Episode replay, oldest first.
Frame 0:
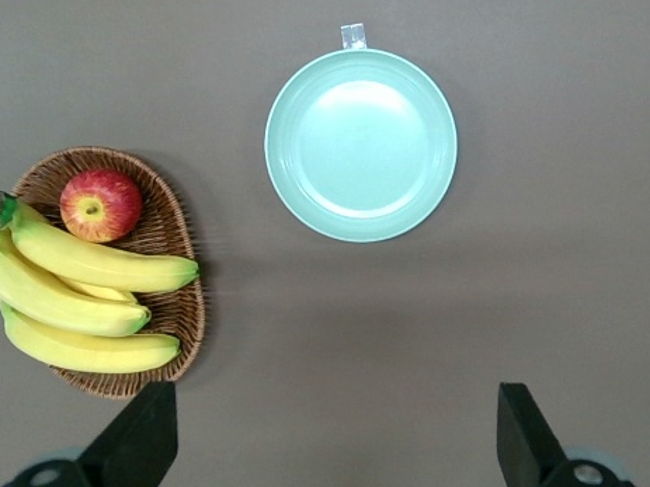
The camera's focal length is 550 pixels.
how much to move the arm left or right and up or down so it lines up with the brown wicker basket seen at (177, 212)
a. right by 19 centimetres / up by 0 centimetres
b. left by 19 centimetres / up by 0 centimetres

b

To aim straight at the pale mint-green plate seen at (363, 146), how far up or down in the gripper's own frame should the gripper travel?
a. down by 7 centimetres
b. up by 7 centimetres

b

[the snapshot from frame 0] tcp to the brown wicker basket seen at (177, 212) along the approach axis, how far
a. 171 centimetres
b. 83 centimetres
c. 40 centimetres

c

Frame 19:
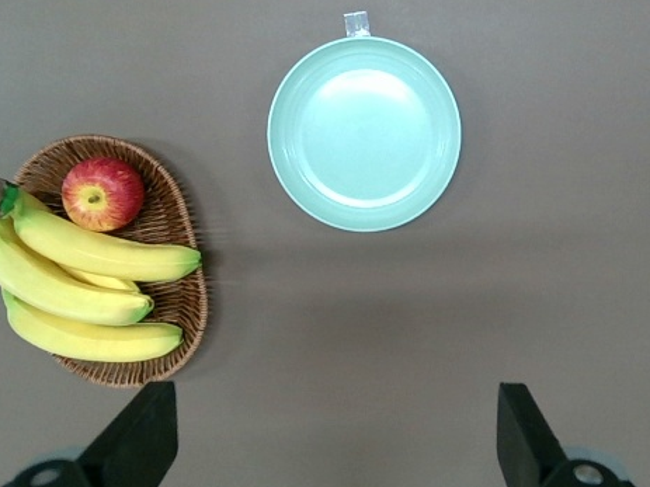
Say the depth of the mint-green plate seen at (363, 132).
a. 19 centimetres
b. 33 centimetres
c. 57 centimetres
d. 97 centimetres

c

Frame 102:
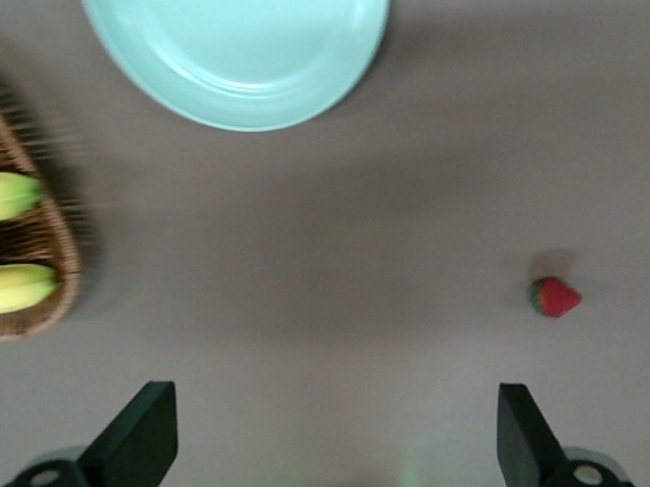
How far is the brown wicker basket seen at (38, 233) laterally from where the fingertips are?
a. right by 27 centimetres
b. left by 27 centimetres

b

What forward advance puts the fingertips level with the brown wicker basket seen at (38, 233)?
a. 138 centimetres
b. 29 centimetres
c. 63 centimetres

b

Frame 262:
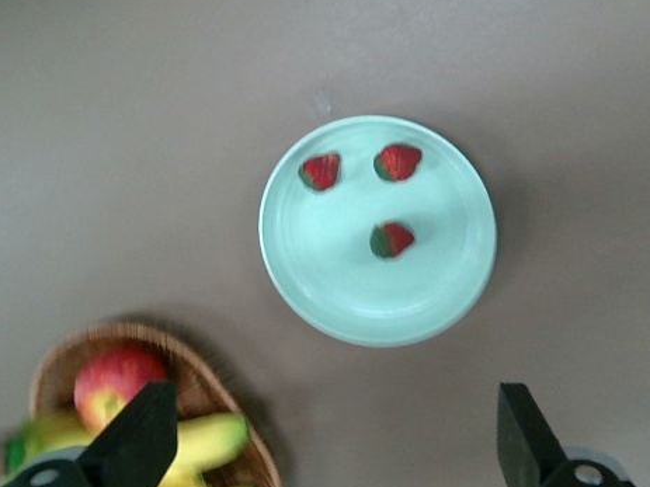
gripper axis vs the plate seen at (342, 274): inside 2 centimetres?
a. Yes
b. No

b

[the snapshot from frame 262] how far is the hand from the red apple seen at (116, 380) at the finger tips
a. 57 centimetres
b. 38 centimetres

b

